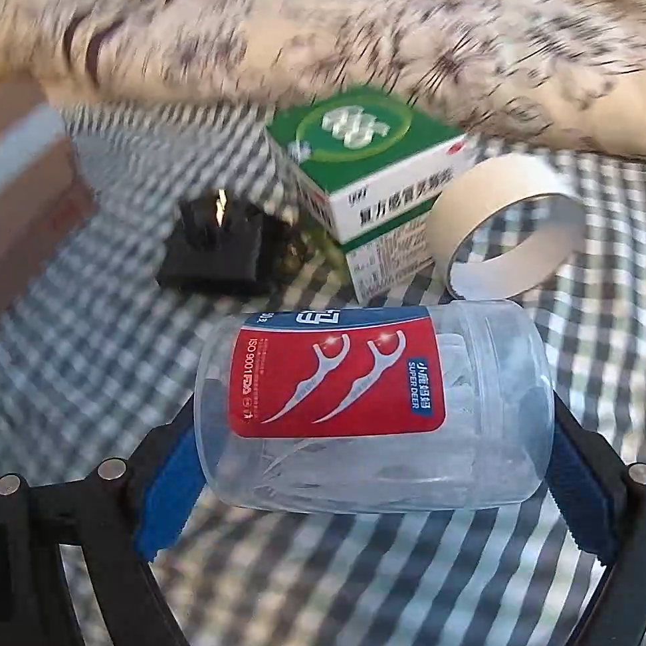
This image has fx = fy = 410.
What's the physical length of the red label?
Along its longest axis, the red label measures 5.0 centimeters.

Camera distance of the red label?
The z-distance from the camera to the red label is 9.3 centimeters.

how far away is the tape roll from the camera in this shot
Measured from the camera, the tape roll is 17.4 centimeters away.

